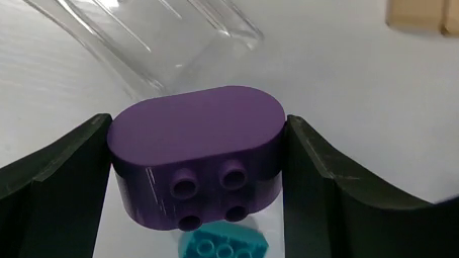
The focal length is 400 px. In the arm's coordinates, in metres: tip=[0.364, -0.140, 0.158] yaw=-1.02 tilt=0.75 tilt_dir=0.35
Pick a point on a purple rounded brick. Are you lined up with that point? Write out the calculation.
Purple rounded brick: at (197, 153)
Going straight down, the gripper lands at: (186, 127)
Gap right in the picture ~ 0.000 m
Gap up in the picture ~ -0.001 m
Picture right, in the arm's axes = (cos(yaw), sin(yaw)) = (cos(-1.02), sin(-1.02)) = (0.523, -0.852)
Picture up, in the arm's axes = (-sin(yaw), cos(yaw)) = (0.852, 0.523)
Move = gap right * picture right + gap up * picture up = 0.000 * (0.523, -0.852) + (-0.001) * (0.852, 0.523) = (-0.001, -0.001) m
Target = tip + move = (0.364, -0.140) + (-0.001, -0.001) = (0.363, -0.141) m
Length of the move = sqrt((-0.001)**2 + (-0.001)**2) = 0.001 m
Lined up (within 0.02 m)? 0.001 < 0.02, so yes
